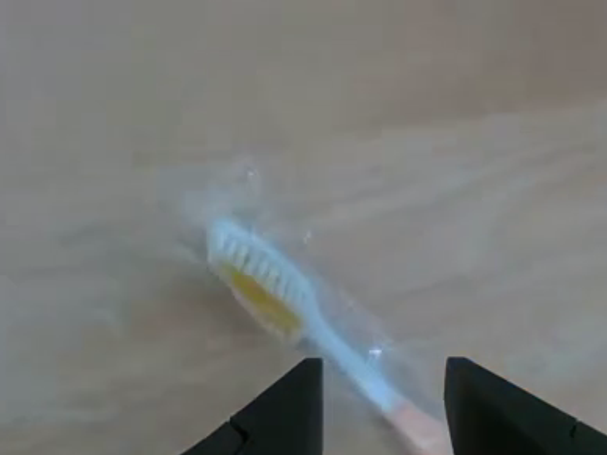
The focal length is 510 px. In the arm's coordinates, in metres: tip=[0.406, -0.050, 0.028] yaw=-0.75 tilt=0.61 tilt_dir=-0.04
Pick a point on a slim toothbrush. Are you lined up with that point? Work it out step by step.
Slim toothbrush: at (271, 286)
Where the gripper would land if lowered straight down: (322, 361)
Gap right in the picture: about -0.015 m
Gap up in the picture: about 0.019 m
Picture right, in the arm's axes = (cos(yaw), sin(yaw)) = (cos(-0.75), sin(-0.75)) = (0.732, -0.682)
Picture up, in the arm's axes = (-sin(yaw), cos(yaw)) = (0.682, 0.732)
Move = gap right * picture right + gap up * picture up = -0.015 * (0.732, -0.682) + 0.019 * (0.682, 0.732) = (0.002, 0.024) m
Target = tip + move = (0.406, -0.050) + (0.002, 0.024) = (0.408, -0.026) m
Length of the move = sqrt(0.002^2 + 0.024^2) = 0.024 m
Lined up (within 0.02 m)? 0.024 >= 0.02, so no
